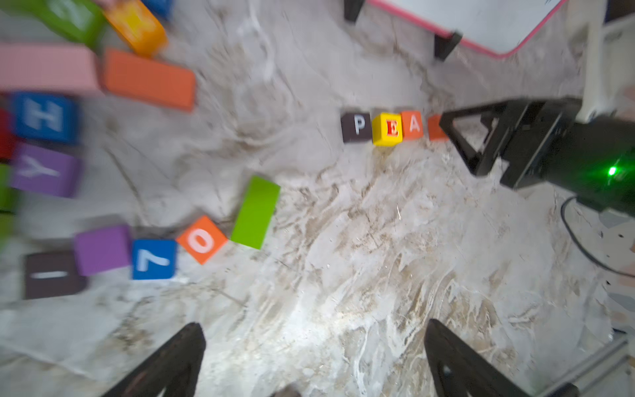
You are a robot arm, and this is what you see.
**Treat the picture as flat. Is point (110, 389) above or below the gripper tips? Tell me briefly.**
In the picture, point (110, 389) is below the gripper tips.

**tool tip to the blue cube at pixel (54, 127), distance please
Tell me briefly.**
The blue cube at pixel (54, 127) is 0.222m away.

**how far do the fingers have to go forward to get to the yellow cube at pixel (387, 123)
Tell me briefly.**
Looks like 0.199m.

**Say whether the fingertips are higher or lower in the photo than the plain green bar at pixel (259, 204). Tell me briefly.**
In the photo, the fingertips appear lower than the plain green bar at pixel (259, 204).

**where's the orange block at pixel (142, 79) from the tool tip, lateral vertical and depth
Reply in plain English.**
0.137m left, 0.092m up and 0.140m forward to reach the orange block at pixel (142, 79).

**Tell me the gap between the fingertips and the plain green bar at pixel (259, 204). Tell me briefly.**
It's 0.132m.

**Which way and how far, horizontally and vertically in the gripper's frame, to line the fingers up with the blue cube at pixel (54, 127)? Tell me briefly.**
Move 0.186m left and 0.063m up.

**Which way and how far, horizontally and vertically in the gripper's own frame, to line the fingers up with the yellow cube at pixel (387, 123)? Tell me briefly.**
Shift 0.082m right and 0.052m up.

